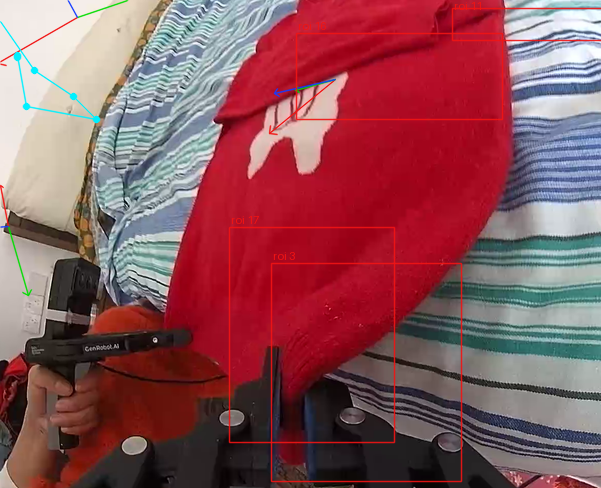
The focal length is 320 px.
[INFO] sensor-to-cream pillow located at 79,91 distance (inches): 36.1
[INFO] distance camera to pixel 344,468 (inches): 2.5
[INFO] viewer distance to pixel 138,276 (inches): 20.1
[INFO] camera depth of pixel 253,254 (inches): 9.6
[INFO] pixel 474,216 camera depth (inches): 4.5
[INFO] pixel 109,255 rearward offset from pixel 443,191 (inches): 24.8
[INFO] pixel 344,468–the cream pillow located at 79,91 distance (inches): 55.0
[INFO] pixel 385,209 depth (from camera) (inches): 6.5
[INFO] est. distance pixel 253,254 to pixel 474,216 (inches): 6.7
